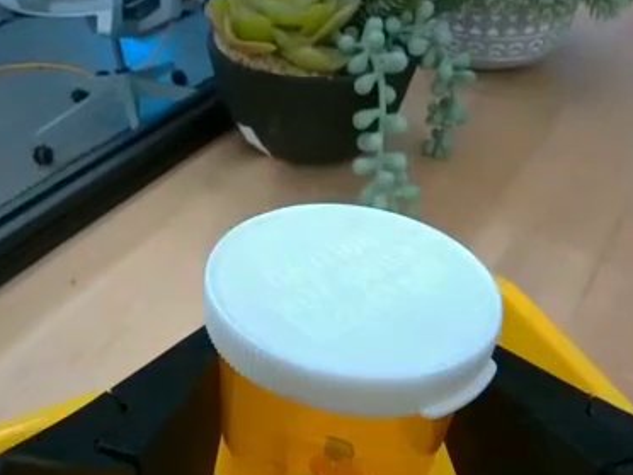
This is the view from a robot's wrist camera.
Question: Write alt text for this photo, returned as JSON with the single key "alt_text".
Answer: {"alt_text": "A lidded container held between dark gripper fingers, with potted plants on a tabletop behind it."}

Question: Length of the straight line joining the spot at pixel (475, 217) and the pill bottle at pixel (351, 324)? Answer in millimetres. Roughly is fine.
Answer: 190 mm

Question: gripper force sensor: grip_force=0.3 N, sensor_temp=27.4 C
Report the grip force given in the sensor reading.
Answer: 0.3 N

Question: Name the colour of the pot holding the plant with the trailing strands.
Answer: Black

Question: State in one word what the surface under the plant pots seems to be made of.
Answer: Wood

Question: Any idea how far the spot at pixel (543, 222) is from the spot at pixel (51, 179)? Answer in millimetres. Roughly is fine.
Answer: 219 mm

